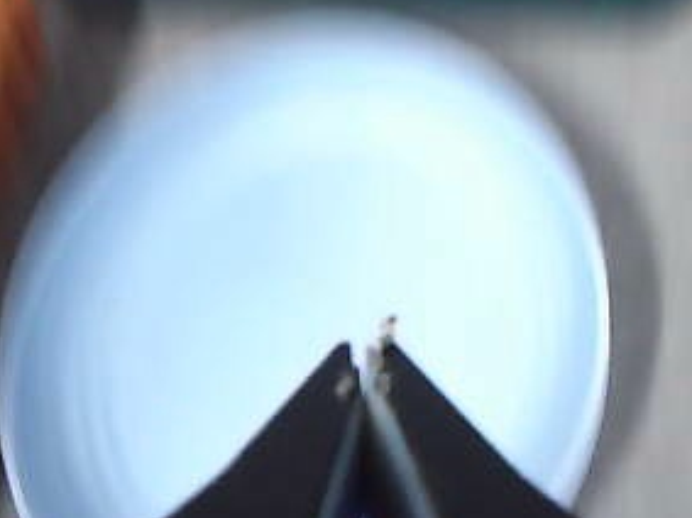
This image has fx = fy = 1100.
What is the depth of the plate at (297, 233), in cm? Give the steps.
True size ≈ 20.2 cm
Edges: (1, 324), (599, 238)
Size in pixels = sqrt((599 - 1)^2 + (324 - 238)^2) = 604 px
Depth = focal length * true size / size in pixels = 1100 * 20.2 / 604 = 36.8 cm
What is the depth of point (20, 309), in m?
0.38
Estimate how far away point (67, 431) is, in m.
0.37
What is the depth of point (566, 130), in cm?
35.6
